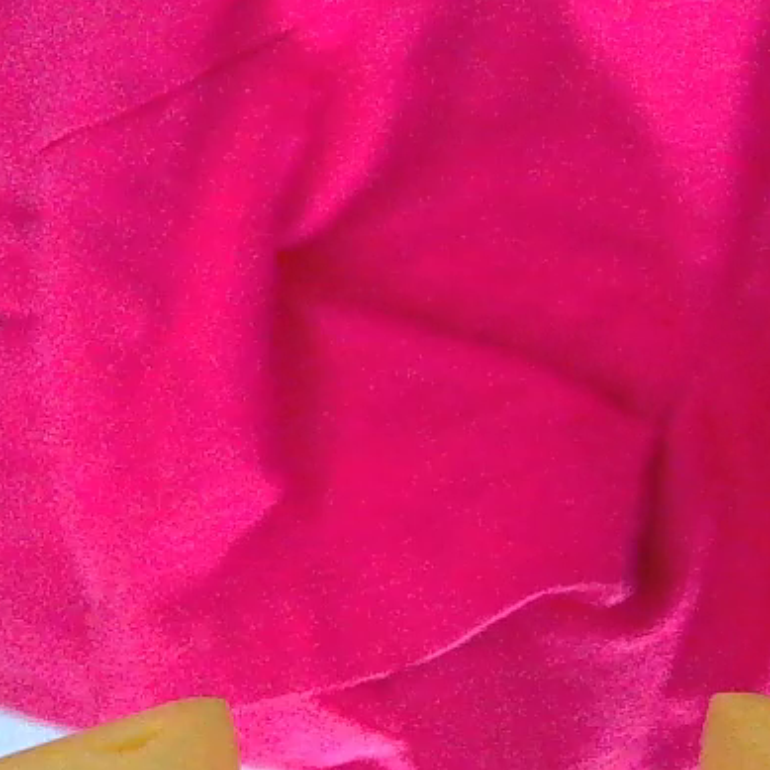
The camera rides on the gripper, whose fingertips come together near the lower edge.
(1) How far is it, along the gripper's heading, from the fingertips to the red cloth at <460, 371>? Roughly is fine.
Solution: 8 centimetres
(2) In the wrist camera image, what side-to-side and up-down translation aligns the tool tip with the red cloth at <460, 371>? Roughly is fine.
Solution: 0 centimetres to the left, 2 centimetres up
